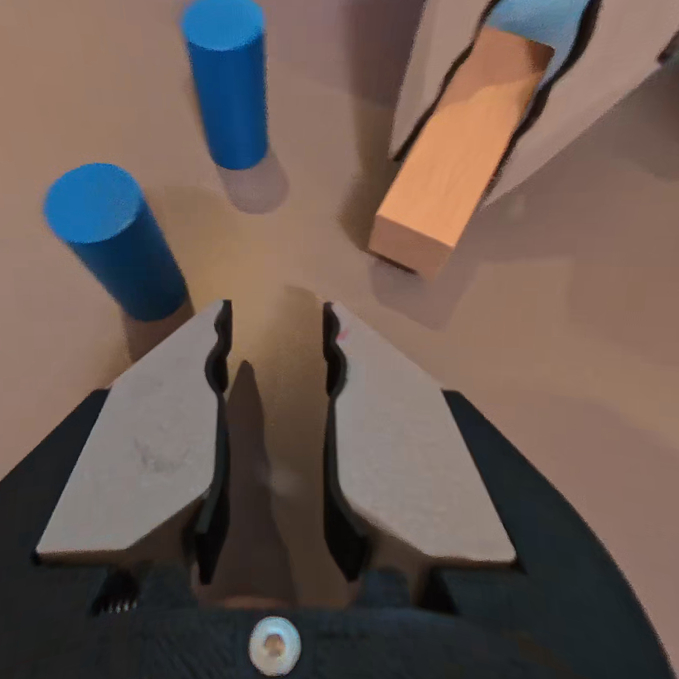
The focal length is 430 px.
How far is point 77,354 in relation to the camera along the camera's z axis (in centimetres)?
16.5

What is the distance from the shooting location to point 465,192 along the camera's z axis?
162 millimetres

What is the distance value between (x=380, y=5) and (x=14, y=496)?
293 millimetres

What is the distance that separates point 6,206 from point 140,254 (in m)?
0.108

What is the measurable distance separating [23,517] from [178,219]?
158mm

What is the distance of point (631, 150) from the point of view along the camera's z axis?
23.3 cm

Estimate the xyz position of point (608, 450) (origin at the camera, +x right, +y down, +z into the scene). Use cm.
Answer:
(10.0, 4.2, 18.0)

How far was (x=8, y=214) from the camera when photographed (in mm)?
182

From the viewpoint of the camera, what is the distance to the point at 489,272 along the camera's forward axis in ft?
0.661

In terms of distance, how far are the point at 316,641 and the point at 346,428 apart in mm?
40

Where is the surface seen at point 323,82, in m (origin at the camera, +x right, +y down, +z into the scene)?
(-0.011, -0.134, 0.229)

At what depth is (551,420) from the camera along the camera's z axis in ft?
0.597

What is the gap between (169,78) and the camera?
219 millimetres

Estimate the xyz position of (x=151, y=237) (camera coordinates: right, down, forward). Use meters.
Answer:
(-0.062, -0.033, 0.135)

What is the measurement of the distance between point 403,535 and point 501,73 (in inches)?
6.88

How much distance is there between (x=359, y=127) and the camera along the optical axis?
0.221 meters

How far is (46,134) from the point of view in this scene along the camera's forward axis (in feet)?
0.651
